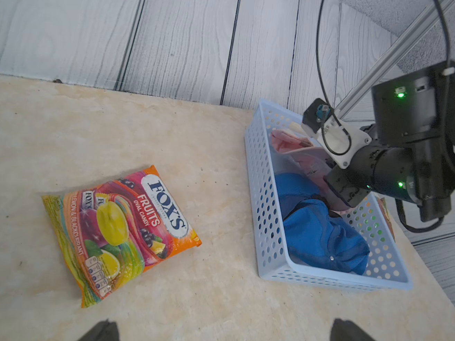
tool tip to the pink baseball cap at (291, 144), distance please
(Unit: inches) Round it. 15in
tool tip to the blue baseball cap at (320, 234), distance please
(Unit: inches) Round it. 12in
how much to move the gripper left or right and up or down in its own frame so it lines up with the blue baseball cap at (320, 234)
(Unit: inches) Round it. 6in right, 5in down
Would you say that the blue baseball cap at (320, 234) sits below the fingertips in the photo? no
